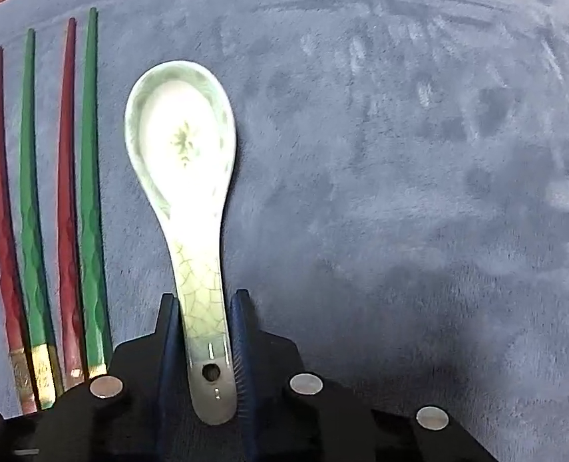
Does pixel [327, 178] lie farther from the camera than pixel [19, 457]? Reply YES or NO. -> YES
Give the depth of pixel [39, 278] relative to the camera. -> ~133 mm
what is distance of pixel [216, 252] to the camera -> ~131 mm
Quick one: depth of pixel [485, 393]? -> ~109 mm
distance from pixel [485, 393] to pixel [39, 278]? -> ~157 mm
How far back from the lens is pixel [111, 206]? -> ~146 mm
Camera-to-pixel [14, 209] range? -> ~150 mm
